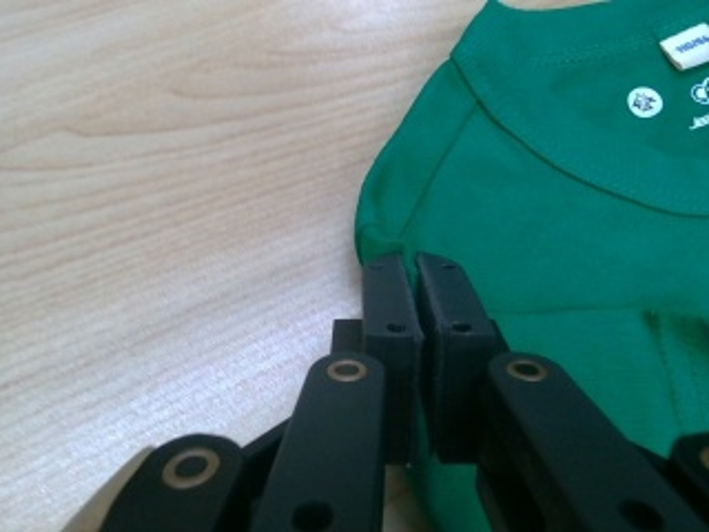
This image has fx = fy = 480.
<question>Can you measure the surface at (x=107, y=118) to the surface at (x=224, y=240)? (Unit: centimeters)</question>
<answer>5.1 cm</answer>
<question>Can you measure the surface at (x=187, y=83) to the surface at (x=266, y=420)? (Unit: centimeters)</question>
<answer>9.8 cm</answer>
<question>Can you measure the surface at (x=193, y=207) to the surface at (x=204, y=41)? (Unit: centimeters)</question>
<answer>5.6 cm</answer>
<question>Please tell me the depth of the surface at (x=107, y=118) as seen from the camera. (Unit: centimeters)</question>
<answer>13.5 cm</answer>
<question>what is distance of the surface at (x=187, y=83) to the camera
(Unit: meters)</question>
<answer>0.140 m</answer>
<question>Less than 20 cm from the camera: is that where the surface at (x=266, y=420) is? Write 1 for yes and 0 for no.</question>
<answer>1</answer>
